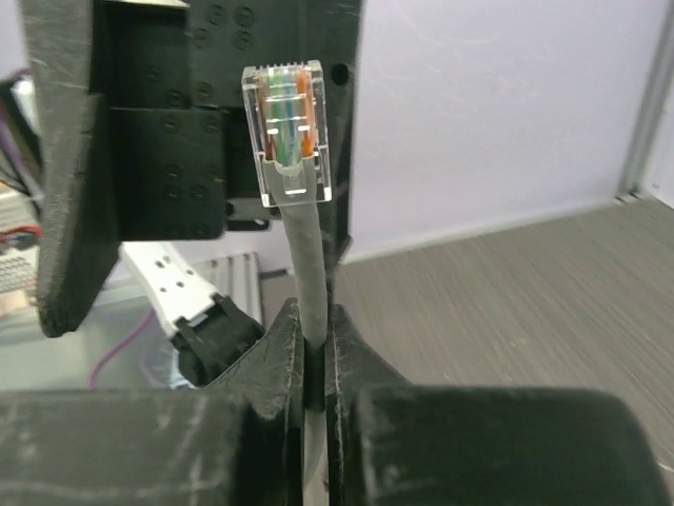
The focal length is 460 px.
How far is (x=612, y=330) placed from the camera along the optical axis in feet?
1.93

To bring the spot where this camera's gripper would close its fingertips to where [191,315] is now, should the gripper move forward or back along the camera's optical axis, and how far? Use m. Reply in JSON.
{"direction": "forward", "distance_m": 0.321}

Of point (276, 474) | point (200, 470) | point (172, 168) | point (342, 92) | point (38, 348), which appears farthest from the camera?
point (38, 348)

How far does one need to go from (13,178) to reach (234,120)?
64.1 centimetres

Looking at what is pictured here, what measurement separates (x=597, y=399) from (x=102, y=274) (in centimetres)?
12.8

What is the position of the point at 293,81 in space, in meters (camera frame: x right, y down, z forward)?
(-0.007, -0.028, 0.074)

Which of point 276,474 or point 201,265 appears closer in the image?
point 276,474

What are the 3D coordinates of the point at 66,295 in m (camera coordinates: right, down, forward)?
(-0.062, 0.010, 0.102)

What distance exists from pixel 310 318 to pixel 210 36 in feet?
0.36

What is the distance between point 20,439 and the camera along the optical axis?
0.03m

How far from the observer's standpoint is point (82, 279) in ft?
0.37

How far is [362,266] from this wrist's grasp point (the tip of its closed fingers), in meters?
0.61

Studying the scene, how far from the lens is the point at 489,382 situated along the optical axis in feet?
1.80

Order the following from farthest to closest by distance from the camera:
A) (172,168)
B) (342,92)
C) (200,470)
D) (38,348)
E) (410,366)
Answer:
(38,348) > (410,366) > (172,168) > (342,92) > (200,470)

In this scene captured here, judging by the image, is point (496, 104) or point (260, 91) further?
point (496, 104)

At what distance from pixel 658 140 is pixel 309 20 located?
0.88 m

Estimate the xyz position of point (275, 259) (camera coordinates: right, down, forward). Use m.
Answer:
(-0.113, 0.013, 0.837)

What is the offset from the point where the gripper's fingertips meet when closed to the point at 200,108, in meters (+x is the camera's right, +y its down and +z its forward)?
(-0.043, -0.073, 0.016)

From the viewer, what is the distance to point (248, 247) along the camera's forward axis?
0.82 meters

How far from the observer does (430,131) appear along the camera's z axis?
0.75 meters

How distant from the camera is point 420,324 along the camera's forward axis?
2.091 ft

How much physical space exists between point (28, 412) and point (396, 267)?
72.3 cm

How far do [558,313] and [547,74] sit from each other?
38.5cm

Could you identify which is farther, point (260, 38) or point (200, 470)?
point (260, 38)

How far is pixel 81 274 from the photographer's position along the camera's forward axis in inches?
4.35

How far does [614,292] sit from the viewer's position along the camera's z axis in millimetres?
643

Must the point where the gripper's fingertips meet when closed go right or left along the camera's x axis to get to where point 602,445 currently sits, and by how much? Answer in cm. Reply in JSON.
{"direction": "right", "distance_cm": 2.5}
